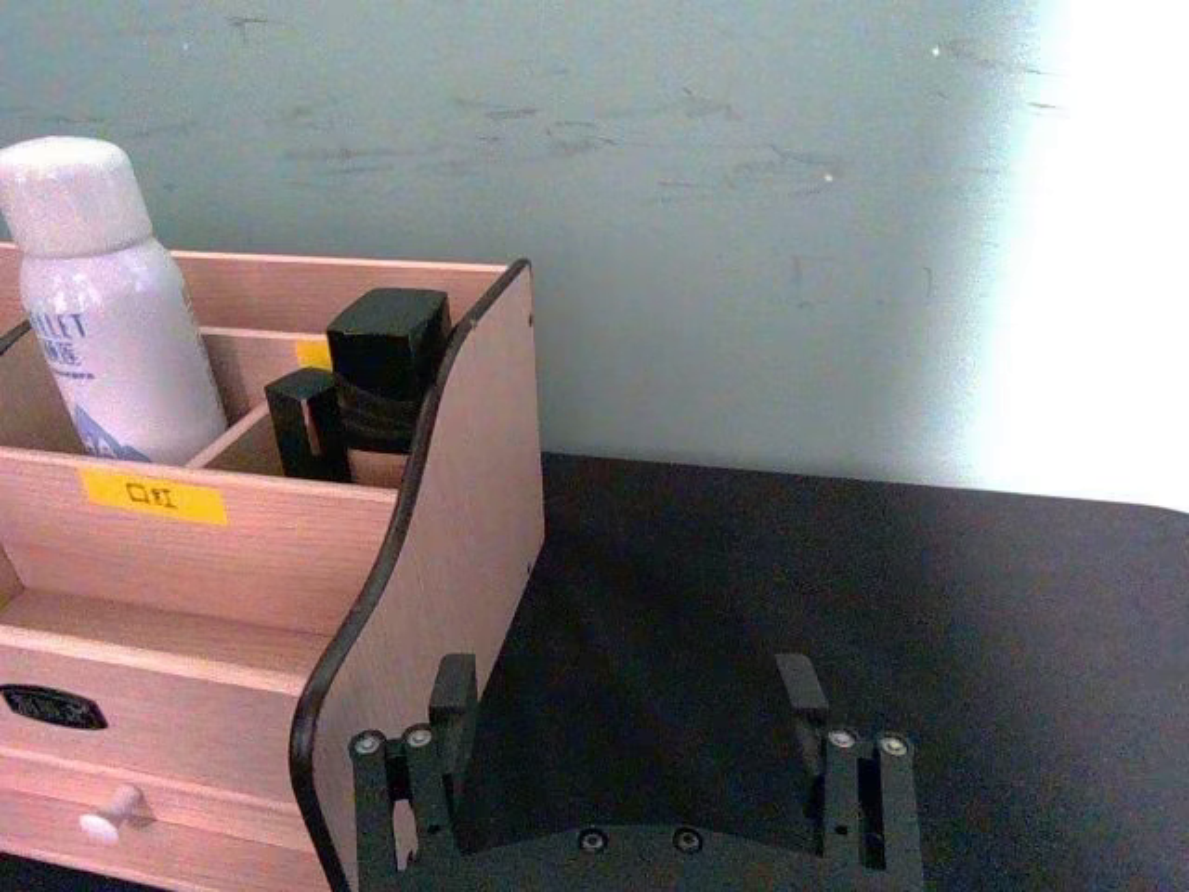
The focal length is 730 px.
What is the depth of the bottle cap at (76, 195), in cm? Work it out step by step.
Actual span ≈ 3.3 cm
Edges: (76, 138), (76, 255)
Span in pixels = 255 - 138 = 117 px
Distance from the camera = focal length · actual span / span in pixels = 730 · 3.3 / 117 = 20.6 cm
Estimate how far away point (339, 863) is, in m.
0.173
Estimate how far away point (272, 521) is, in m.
0.219
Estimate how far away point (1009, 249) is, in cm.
33.4
